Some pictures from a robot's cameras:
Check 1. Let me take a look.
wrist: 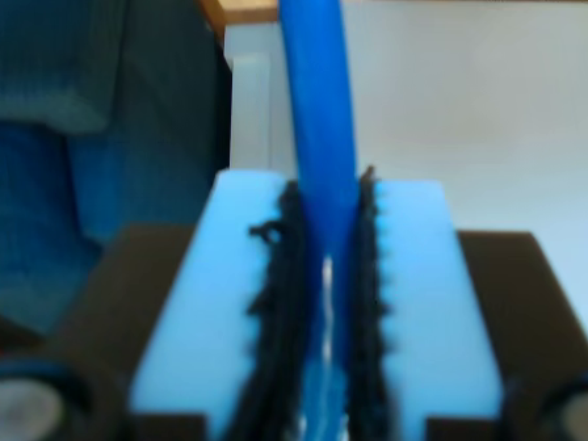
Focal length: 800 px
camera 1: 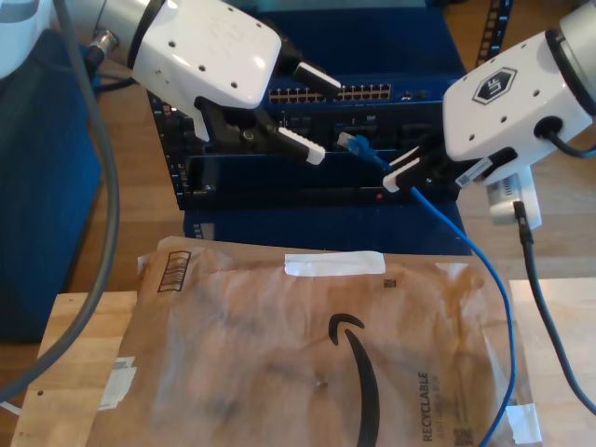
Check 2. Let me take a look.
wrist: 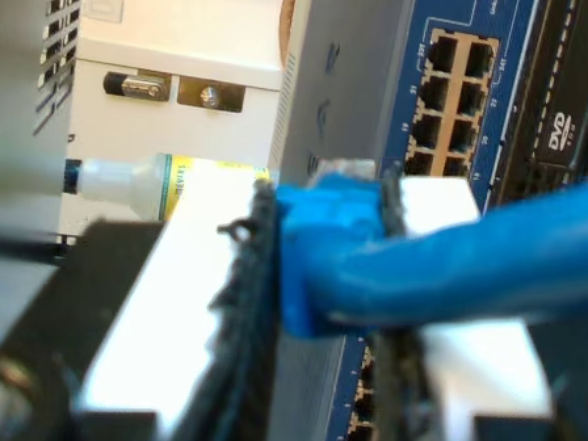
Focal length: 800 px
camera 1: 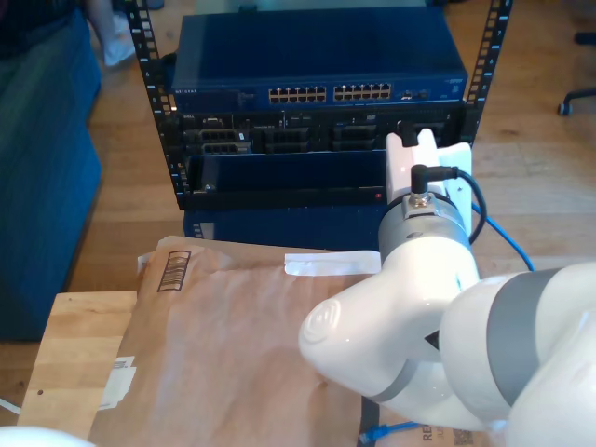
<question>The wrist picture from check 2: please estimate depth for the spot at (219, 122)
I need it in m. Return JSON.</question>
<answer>{"result_m": 2.8}</answer>
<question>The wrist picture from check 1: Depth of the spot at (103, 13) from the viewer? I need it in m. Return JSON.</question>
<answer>{"result_m": 1.5}</answer>
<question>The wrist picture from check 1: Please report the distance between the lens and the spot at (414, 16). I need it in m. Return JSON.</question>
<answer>{"result_m": 2.1}</answer>
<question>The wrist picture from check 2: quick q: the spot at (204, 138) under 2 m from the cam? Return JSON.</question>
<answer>{"result": false}</answer>
